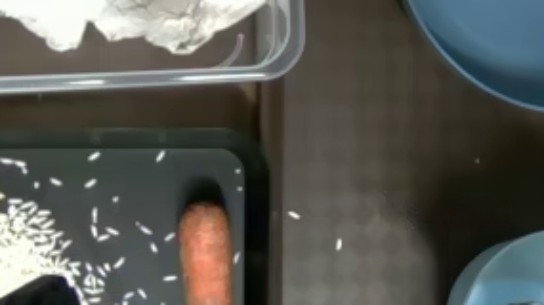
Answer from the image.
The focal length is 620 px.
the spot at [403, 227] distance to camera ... 376 mm
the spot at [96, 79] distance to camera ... 330 mm
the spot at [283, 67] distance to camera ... 276 mm
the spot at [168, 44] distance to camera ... 333 mm
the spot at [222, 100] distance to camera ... 363 mm
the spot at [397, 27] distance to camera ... 378 mm
